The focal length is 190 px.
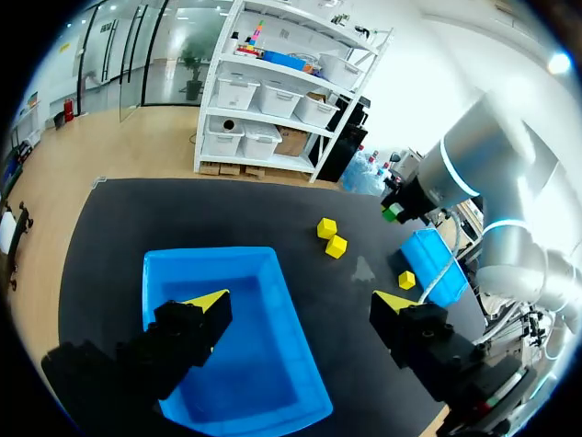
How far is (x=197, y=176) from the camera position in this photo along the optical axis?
1.433m

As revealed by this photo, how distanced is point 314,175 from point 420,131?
6.575 feet

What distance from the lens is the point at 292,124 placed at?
1394 millimetres

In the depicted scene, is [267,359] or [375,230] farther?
[375,230]

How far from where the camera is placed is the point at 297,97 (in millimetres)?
1242

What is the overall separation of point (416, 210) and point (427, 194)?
0.088 m

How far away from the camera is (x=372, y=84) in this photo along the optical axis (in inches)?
66.96

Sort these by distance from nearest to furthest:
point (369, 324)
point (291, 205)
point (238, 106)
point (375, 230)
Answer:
point (369, 324) → point (291, 205) → point (375, 230) → point (238, 106)

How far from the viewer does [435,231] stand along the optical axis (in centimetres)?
50.4

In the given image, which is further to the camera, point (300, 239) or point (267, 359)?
point (300, 239)

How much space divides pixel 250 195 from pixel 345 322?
1.037 feet

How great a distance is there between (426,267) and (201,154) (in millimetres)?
1586

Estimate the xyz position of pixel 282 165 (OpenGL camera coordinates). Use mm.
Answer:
(-76, 475, -1683)

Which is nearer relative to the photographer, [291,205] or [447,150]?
[447,150]

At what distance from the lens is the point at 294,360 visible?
0.191 m

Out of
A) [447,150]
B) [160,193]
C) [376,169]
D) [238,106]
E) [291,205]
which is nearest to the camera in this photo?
[447,150]

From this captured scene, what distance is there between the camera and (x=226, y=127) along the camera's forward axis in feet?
4.085

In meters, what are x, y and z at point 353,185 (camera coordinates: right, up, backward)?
(0.652, 0.350, -1.937)

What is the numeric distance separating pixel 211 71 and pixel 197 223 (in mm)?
1198

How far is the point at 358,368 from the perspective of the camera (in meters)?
0.230

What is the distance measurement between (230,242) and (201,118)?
1.264 meters

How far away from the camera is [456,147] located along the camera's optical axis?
0.162m

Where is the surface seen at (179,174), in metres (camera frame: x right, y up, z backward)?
(-0.919, 0.365, -1.380)
